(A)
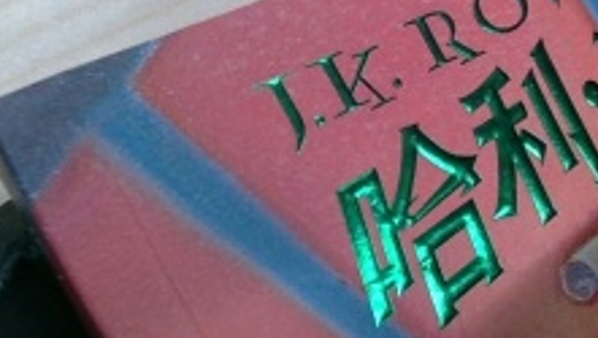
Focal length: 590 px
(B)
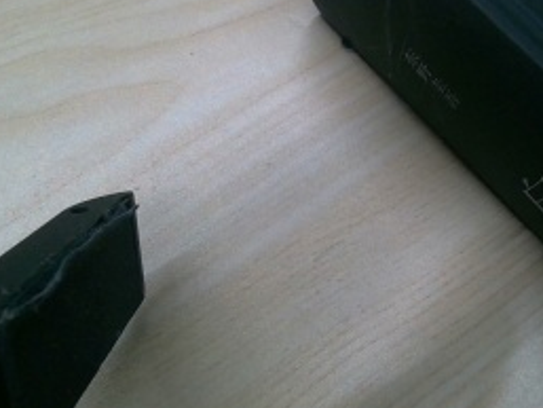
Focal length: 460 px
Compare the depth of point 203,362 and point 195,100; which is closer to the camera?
Point 203,362
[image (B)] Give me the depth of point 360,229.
4.4 inches
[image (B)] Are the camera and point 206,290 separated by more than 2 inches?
Yes
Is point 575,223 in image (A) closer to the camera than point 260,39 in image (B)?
Yes
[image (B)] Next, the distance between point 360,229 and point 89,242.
2.5 inches
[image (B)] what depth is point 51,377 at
2.7 inches
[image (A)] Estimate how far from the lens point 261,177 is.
3.1 inches
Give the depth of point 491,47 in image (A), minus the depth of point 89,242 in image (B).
0.9 inches
